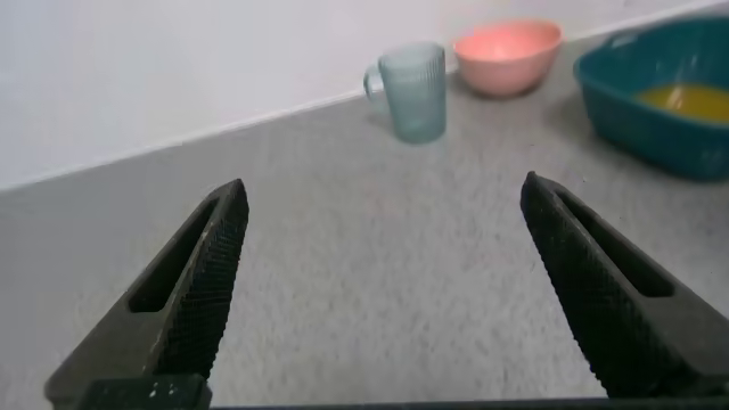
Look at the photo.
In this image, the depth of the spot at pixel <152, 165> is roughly 0.652 m.
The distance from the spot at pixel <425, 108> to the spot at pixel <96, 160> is 0.663 m.
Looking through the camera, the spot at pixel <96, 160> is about 0.729 m away.
